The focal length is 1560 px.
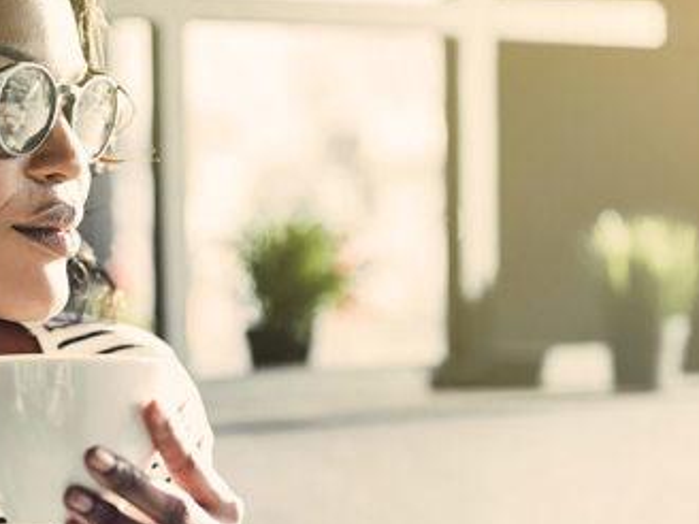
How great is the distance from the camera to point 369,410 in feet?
6.99

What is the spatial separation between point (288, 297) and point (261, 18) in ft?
1.30

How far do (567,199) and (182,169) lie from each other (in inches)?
32.1

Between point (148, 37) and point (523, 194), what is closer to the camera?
point (148, 37)

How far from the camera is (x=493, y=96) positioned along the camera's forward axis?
8.88ft

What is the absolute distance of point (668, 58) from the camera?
2.71 m

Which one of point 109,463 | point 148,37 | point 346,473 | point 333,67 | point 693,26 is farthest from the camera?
point 333,67

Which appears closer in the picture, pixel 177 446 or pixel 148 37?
pixel 177 446

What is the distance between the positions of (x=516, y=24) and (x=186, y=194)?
2.19 ft

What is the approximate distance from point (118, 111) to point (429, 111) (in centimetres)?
159

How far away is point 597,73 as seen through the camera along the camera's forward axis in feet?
8.86

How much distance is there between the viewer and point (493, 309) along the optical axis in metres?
2.57

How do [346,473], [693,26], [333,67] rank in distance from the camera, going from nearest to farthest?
[346,473] → [693,26] → [333,67]

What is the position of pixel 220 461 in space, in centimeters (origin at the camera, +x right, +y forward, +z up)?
(-14, 166, -21)

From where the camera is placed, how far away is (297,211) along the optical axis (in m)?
2.31

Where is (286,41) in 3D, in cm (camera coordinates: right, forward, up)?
(-14, 338, 47)

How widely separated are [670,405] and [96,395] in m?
1.53

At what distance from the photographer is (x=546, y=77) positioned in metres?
2.71

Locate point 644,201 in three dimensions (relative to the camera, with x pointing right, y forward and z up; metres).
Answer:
(0.48, 2.72, 0.10)

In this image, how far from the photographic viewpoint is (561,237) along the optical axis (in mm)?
2672

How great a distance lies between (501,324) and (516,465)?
0.76 m

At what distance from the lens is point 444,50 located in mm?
2512
